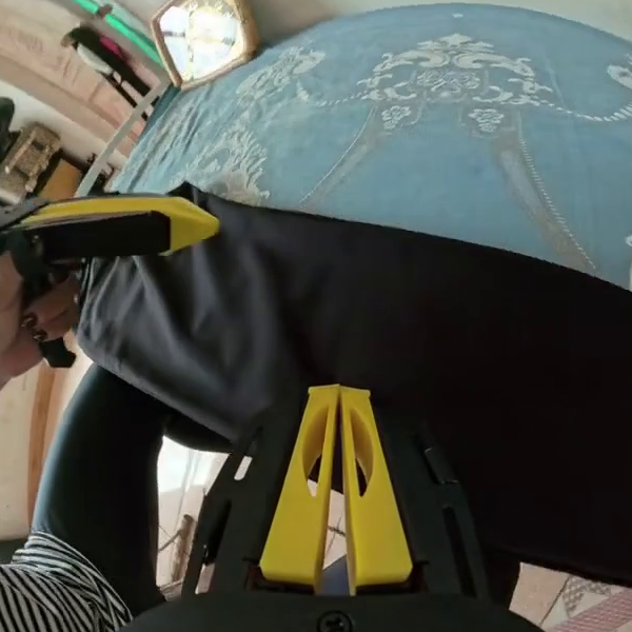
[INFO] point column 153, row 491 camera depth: 17.0 inches.
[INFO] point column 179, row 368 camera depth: 14.2 inches.
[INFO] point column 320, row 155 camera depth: 16.7 inches.
